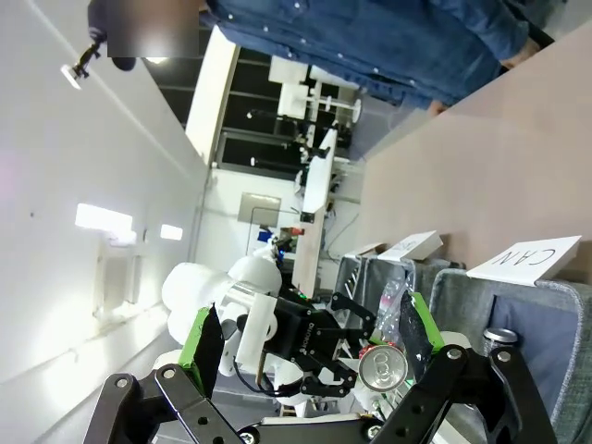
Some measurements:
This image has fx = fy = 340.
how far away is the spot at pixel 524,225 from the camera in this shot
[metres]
About 0.367m.
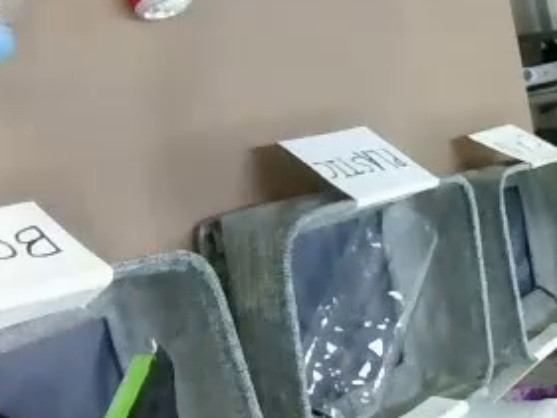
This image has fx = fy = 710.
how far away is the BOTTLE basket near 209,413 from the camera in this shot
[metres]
About 0.456m.
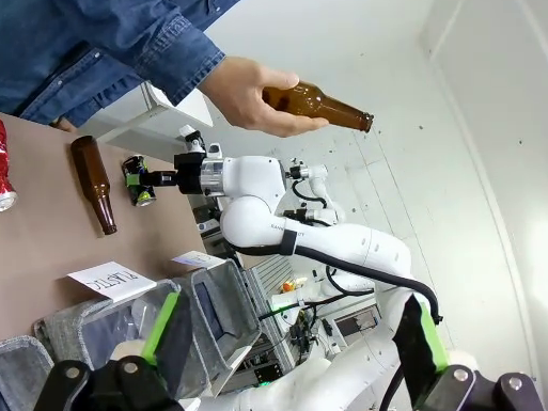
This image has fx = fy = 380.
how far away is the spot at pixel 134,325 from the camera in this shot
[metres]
About 0.641m.
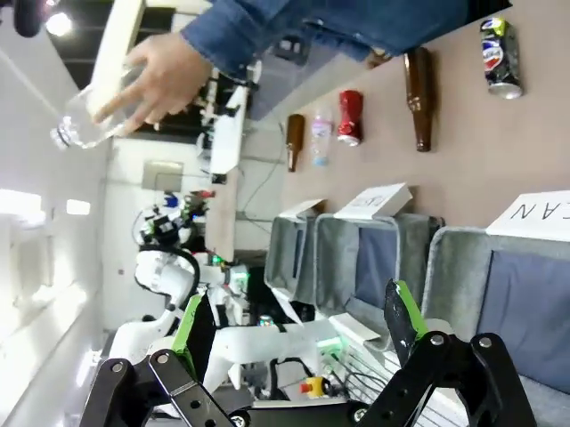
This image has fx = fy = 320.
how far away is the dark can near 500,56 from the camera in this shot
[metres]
About 0.287m.
